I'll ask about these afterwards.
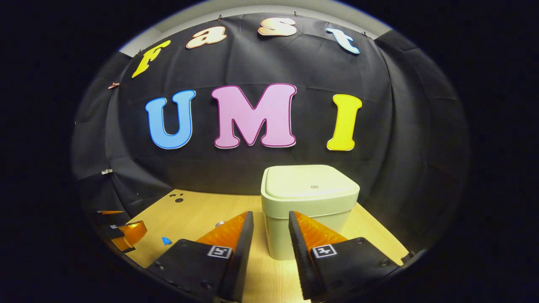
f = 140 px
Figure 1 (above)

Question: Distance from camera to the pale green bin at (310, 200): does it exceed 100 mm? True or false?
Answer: True.

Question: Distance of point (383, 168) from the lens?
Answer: 582 mm.

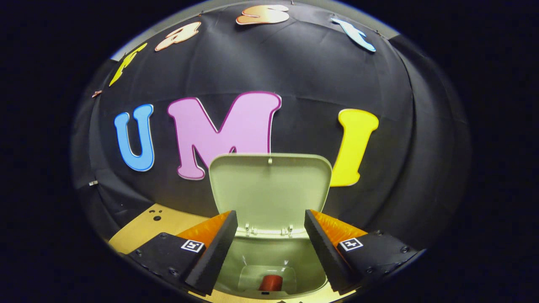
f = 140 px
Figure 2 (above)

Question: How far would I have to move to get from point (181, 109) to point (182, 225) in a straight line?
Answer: 598 mm.

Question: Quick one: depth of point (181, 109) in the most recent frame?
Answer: 312 mm.

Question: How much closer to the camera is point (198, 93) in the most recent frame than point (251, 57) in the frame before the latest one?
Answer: 113 mm.

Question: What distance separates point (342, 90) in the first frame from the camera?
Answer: 468 mm.

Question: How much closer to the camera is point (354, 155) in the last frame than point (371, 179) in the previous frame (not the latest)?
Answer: 269 mm.

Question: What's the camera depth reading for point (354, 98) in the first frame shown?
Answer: 473 mm.

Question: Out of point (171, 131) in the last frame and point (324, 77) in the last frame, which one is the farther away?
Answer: Point (171, 131) in the last frame.

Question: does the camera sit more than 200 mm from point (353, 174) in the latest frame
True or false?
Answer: True.

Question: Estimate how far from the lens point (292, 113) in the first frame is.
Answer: 513 mm.

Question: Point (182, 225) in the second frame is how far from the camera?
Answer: 485 mm.

